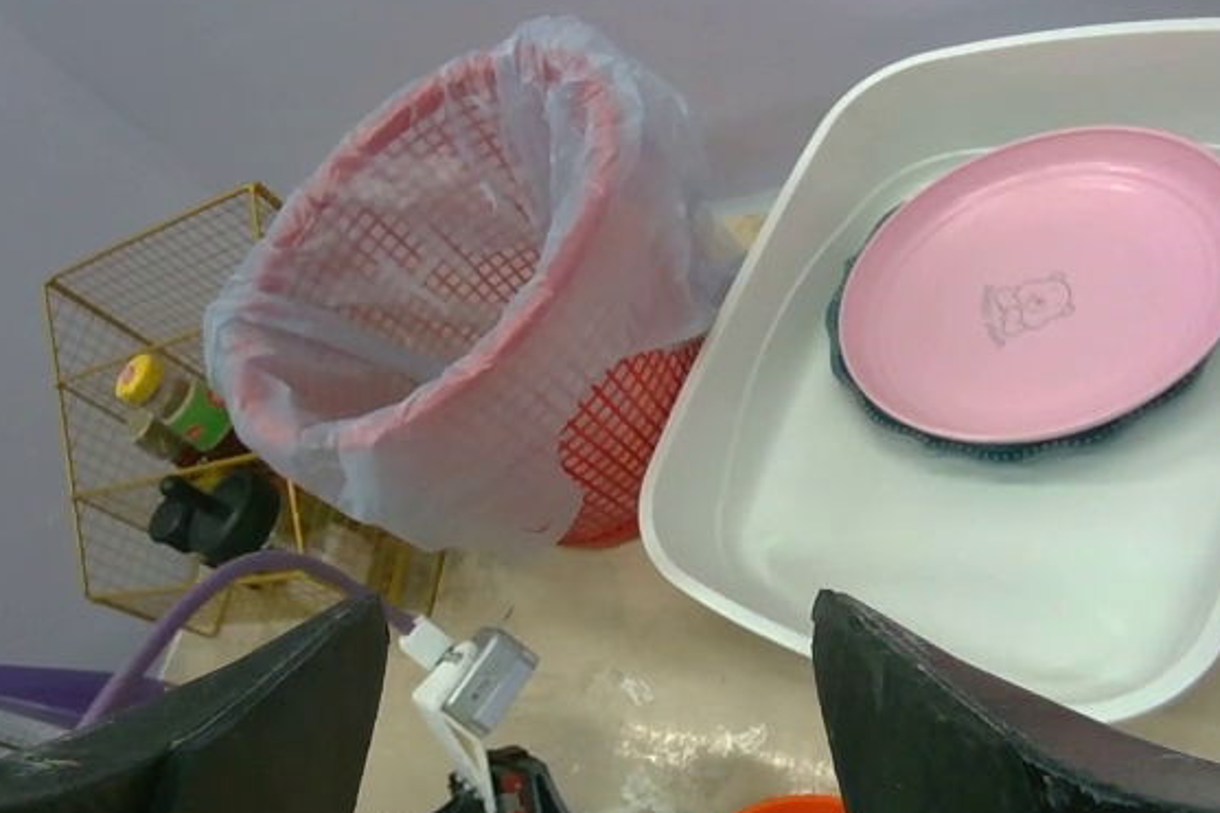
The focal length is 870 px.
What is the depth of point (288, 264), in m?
0.516
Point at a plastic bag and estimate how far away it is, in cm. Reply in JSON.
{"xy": [504, 237], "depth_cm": 55.5}
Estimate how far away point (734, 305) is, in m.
0.497
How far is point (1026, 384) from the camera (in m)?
0.447
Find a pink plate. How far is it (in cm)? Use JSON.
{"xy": [1074, 266], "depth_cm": 45.9}
